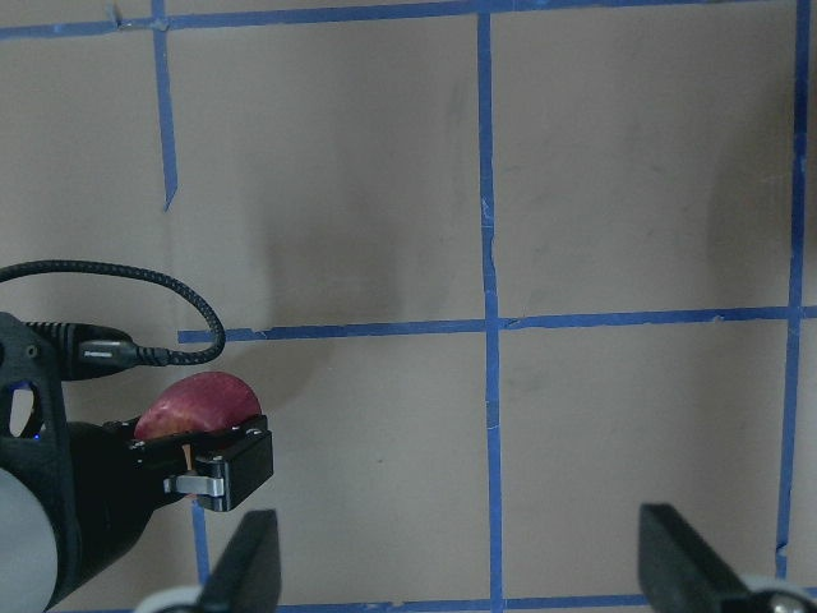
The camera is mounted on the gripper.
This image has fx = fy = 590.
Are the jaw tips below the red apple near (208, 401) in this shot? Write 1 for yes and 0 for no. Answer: 1
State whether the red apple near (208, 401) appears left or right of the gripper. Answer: Left
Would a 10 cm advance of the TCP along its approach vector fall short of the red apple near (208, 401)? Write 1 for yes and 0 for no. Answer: 1
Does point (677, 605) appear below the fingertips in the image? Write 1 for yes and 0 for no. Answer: 1
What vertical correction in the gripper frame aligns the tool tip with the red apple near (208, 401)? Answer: Down: 2.5 cm
